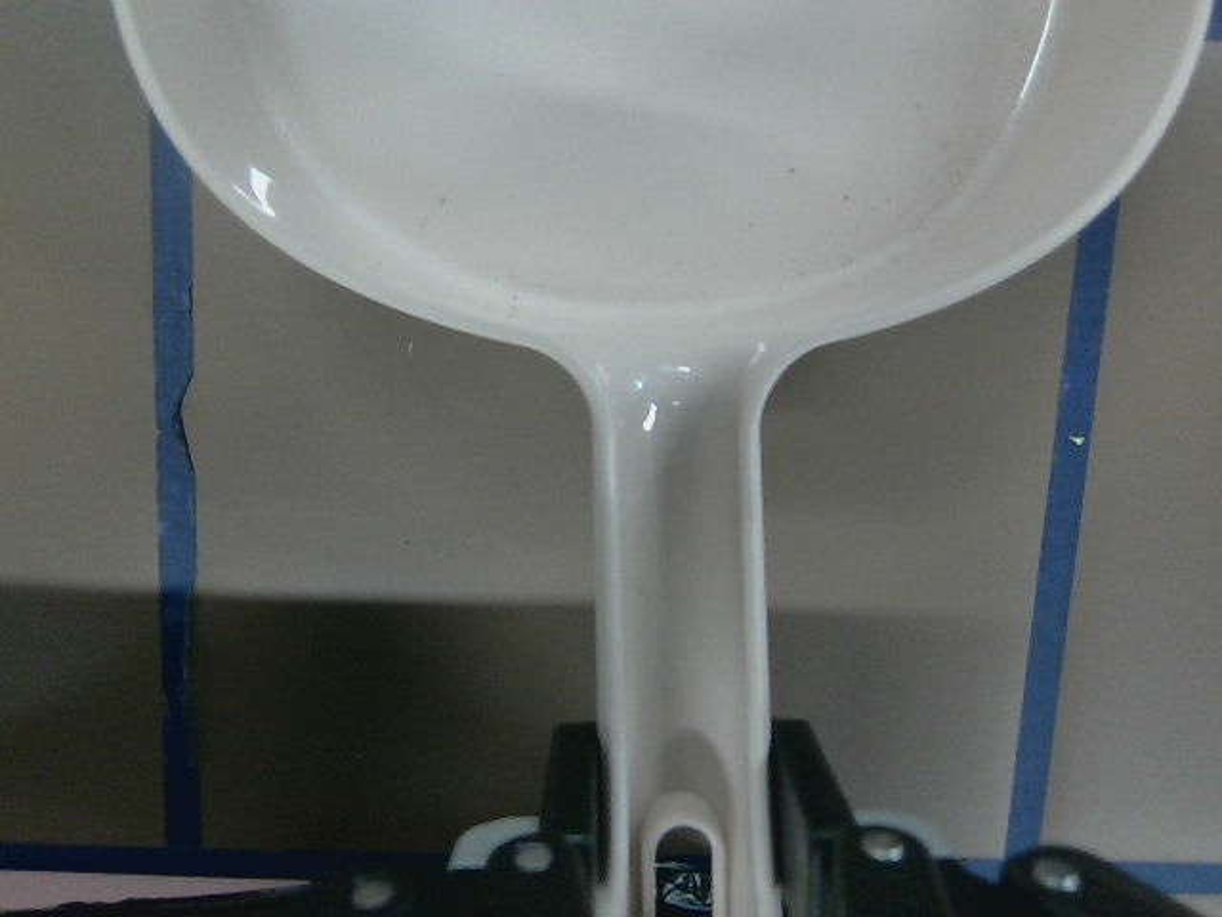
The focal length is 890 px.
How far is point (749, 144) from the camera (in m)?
0.200
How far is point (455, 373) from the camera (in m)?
0.233
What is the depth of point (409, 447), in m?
0.235
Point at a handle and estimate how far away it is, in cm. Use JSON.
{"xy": [676, 421], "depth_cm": 16.1}
